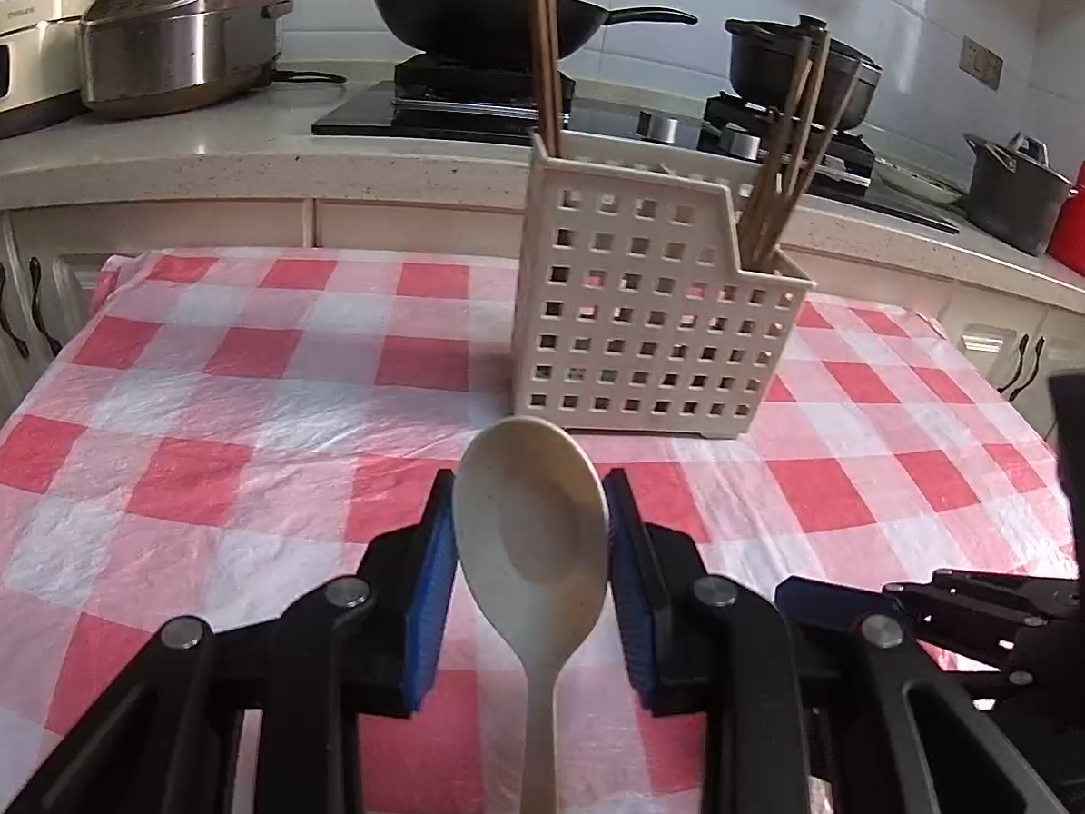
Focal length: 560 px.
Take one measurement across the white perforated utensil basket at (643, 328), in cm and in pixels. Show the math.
Physical span ≈ 16.2 cm
Edges: (651, 431), (678, 148)
Apparent span = √((678 - 651)² + (431 - 148)²) = 284 px
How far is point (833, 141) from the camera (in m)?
0.677
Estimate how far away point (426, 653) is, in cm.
7.4
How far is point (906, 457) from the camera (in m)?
0.322
